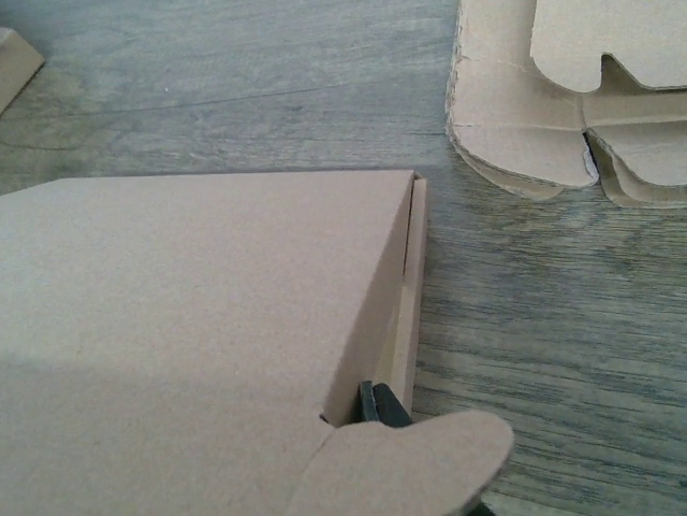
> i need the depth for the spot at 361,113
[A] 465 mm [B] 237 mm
B
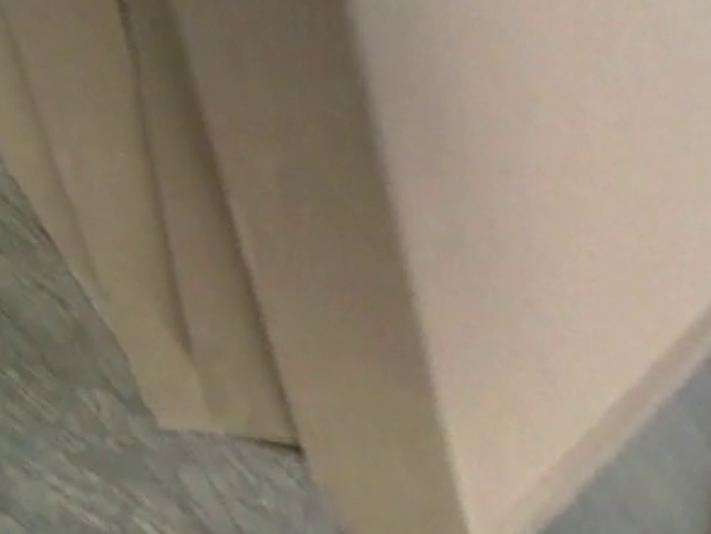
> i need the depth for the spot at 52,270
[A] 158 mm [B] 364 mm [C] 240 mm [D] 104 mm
C
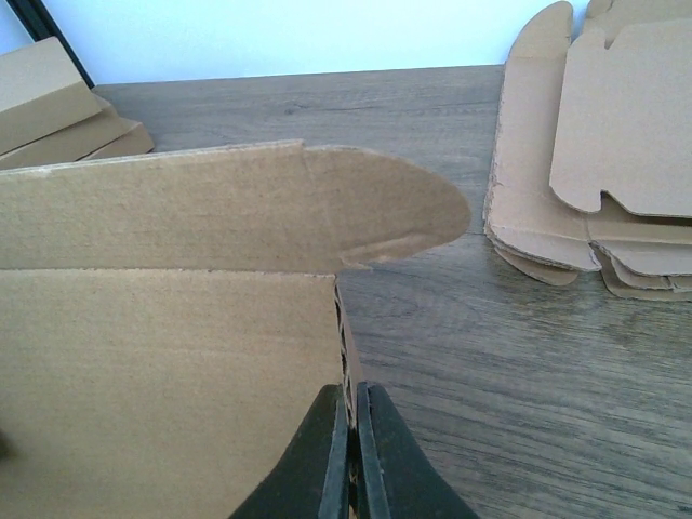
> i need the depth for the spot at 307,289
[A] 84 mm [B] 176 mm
A
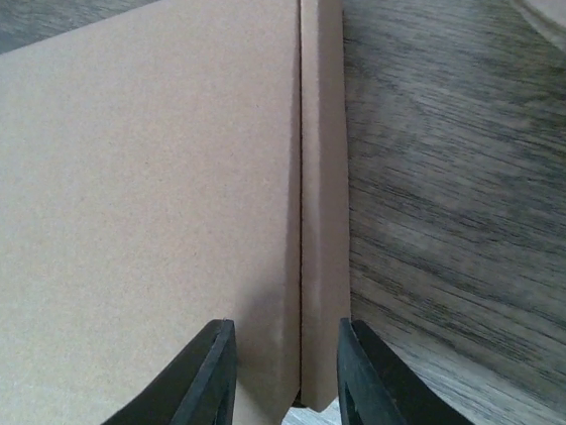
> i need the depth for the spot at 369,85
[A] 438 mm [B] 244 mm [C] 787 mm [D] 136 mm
D
